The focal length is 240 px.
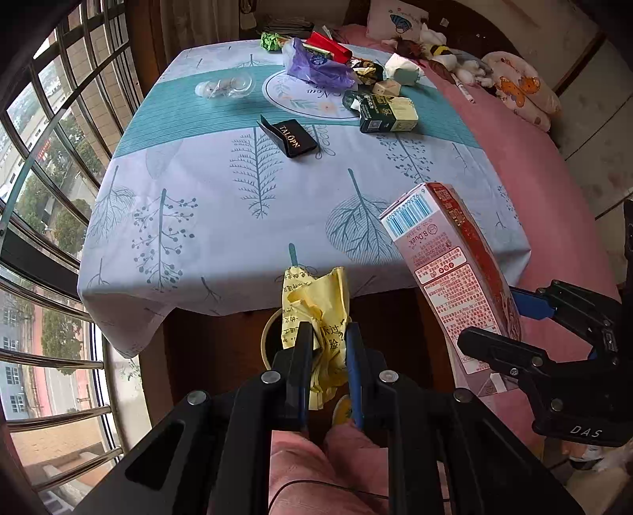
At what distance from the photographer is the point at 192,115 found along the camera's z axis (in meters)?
0.266

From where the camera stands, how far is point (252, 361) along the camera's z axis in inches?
29.72

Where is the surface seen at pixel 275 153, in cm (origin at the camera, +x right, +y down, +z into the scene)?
(-5.9, -13.9, 26.1)

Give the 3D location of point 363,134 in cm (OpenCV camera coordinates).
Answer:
(5.2, -19.3, 30.1)

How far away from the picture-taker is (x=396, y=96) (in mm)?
344

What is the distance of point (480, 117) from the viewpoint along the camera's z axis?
72.9 centimetres

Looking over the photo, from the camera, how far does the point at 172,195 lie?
0.220 meters

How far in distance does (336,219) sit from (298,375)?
189 mm

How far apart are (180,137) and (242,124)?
0.287 ft

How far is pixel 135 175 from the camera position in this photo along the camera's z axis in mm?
219

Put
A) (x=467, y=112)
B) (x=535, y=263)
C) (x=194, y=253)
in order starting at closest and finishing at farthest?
(x=194, y=253) → (x=535, y=263) → (x=467, y=112)

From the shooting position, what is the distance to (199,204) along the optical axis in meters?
0.223

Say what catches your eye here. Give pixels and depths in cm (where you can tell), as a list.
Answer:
- crumpled yellow paper (317, 309): 12.0 cm
- black card (291, 136): 26.6 cm
- red wrapper (328, 46)
- barred window (47, 198)
- pink bed (534, 166)
- green-and-cream box (385, 113): 28.5 cm

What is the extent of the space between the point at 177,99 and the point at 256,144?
21.4 cm

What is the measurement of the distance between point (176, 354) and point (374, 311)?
73.4 centimetres

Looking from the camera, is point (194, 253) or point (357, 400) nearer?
point (357, 400)

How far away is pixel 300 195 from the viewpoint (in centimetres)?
24.6

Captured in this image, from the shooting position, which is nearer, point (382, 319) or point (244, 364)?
point (244, 364)
